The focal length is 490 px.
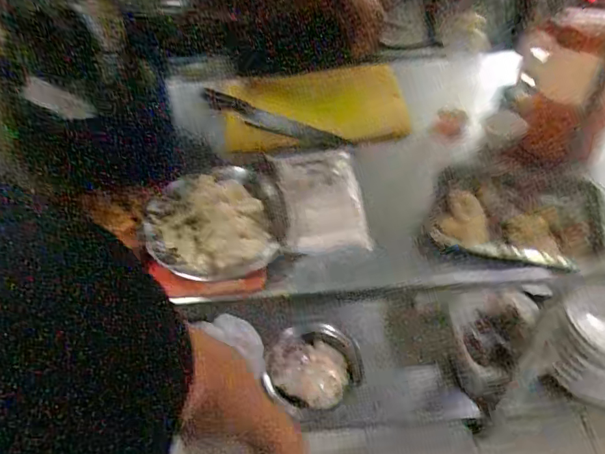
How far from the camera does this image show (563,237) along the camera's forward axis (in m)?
0.797

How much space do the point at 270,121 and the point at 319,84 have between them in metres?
0.169

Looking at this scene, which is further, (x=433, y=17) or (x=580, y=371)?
(x=580, y=371)

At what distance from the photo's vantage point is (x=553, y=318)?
1168mm

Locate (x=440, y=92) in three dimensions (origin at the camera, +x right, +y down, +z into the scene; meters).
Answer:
(0.398, -0.391, 1.430)

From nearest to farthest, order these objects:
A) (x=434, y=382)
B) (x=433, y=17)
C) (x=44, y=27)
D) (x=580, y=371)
1. (x=44, y=27)
2. (x=433, y=17)
3. (x=580, y=371)
4. (x=434, y=382)

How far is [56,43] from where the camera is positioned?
0.723 meters

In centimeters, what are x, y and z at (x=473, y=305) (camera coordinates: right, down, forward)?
(41.8, 19.1, 120.3)

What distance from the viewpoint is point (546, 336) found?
118.3 centimetres

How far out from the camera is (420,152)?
0.985 meters

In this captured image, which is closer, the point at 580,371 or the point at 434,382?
the point at 580,371

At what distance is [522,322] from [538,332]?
0.045m

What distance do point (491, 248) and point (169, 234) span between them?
0.475 meters

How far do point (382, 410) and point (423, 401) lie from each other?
0.112m

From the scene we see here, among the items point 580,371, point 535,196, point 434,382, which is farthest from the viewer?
point 434,382

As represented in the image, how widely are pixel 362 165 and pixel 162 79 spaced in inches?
16.63

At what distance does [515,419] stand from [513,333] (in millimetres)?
222

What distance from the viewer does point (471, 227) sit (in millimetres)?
752

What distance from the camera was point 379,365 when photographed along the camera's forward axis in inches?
51.96

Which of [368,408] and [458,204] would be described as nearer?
[458,204]

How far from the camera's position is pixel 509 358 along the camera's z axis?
48.05 inches

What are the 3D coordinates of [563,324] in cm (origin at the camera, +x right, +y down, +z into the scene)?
(61.4, 23.1, 116.4)

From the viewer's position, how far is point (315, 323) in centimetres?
129.1
